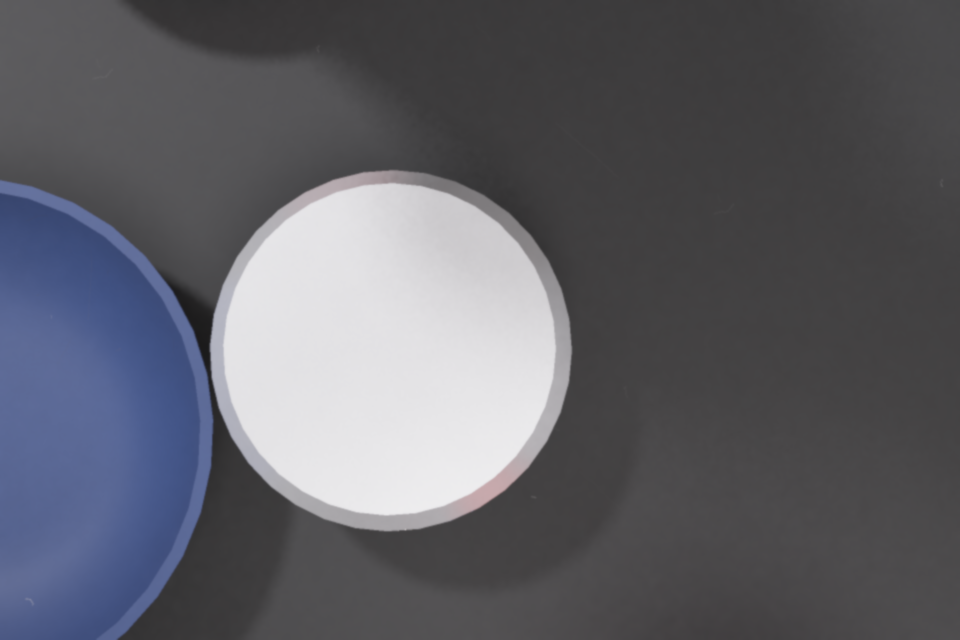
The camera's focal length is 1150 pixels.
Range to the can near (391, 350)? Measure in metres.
0.266 metres
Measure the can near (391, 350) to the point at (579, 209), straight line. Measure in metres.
0.071 metres
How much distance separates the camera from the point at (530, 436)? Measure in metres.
0.264 metres
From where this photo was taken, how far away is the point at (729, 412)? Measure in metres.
0.299 metres
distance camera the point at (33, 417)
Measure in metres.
0.295 metres
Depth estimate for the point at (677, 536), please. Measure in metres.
0.296 metres
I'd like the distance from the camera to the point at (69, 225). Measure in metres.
0.282 metres
